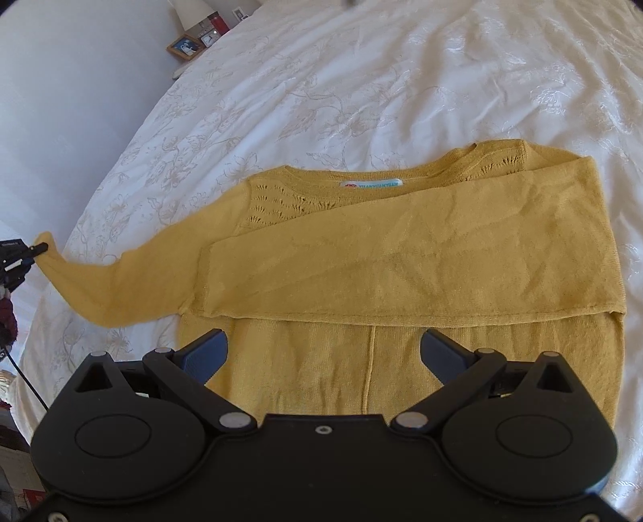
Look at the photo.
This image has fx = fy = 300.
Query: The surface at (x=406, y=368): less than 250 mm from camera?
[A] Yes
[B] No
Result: A
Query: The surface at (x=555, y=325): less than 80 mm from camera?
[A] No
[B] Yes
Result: A
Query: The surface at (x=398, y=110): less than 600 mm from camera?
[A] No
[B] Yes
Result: B
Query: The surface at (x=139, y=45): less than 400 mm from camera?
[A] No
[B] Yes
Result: A
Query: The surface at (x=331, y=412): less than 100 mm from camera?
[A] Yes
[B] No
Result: B
